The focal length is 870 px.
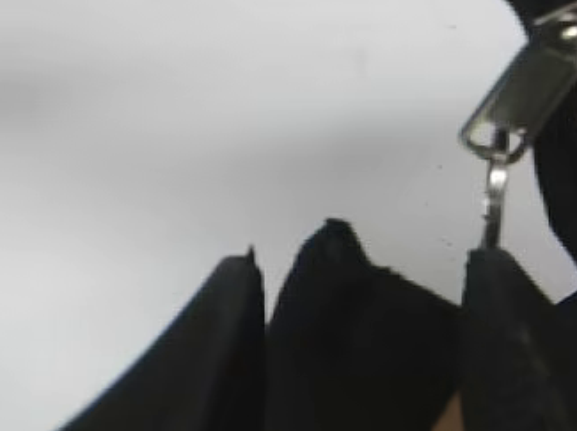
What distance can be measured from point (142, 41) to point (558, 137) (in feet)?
1.043

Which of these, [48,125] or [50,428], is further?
[48,125]

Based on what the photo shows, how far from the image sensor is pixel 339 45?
0.388m

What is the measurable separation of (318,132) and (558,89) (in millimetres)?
265

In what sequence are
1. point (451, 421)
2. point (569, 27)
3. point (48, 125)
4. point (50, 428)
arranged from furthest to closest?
1. point (48, 125)
2. point (50, 428)
3. point (451, 421)
4. point (569, 27)

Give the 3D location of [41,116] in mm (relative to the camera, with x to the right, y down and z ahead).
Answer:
(-108, -44, 397)

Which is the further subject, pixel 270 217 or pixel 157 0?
pixel 157 0

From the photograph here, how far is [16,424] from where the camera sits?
330 millimetres

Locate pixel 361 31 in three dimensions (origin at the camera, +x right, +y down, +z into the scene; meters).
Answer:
(0.033, -0.084, 0.390)

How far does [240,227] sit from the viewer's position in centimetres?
35.2

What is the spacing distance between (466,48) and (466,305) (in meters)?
0.279

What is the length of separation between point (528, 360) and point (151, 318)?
0.264 meters

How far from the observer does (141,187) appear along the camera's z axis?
370 mm

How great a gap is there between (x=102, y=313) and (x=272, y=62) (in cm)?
13.0

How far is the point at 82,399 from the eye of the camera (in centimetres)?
33.1

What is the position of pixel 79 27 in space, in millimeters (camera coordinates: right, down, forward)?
(-99, -89, 419)

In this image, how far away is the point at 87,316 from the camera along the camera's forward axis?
346 millimetres

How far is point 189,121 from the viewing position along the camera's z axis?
0.381 metres

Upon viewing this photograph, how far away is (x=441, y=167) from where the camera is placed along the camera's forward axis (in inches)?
13.72

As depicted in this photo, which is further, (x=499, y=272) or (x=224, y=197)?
(x=224, y=197)

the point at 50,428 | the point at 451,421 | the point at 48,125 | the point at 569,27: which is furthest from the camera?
the point at 48,125

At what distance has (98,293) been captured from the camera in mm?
349

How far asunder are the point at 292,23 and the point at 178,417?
1.097 feet
